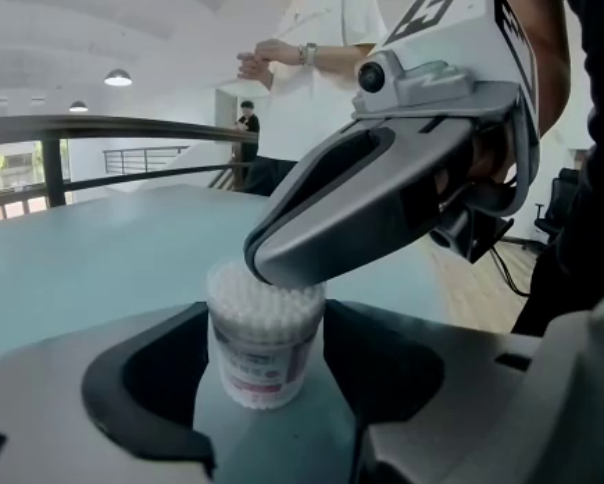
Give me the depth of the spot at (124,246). 0.26 m
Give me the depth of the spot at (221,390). 0.12 m
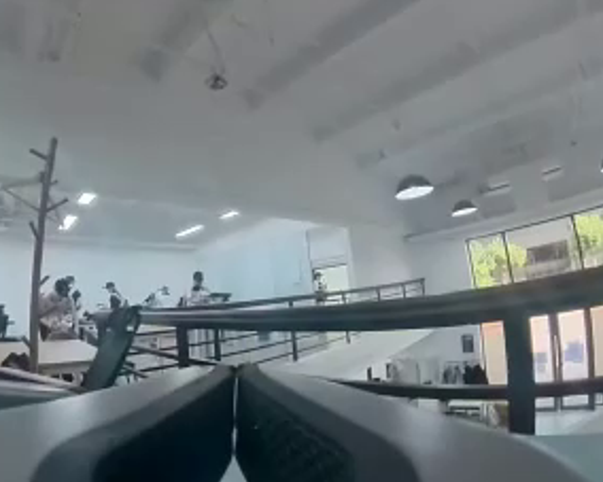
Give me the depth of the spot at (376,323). 0.88 m
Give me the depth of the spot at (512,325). 0.66 m
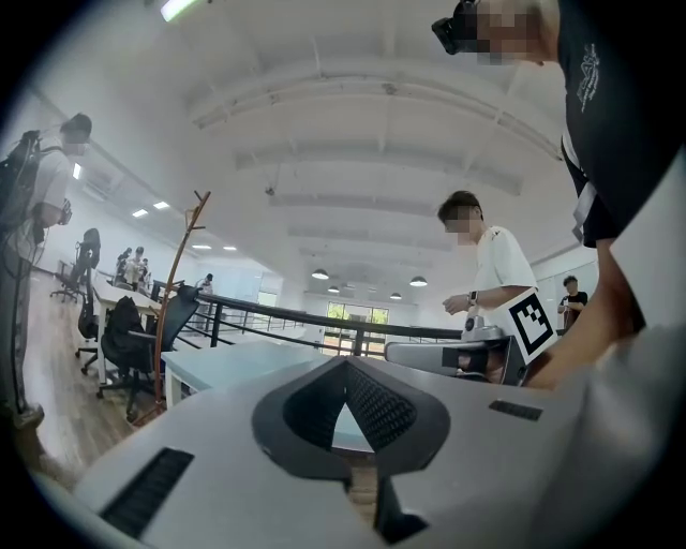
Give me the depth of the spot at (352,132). 2.17 m
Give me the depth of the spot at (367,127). 2.04 m
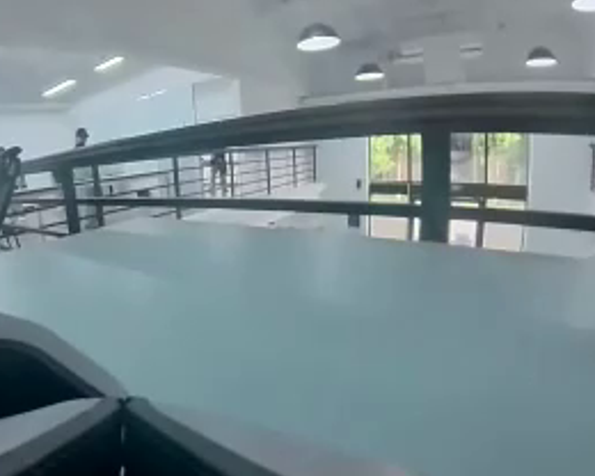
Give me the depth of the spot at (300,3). 5.05 m
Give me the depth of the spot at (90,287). 0.44 m
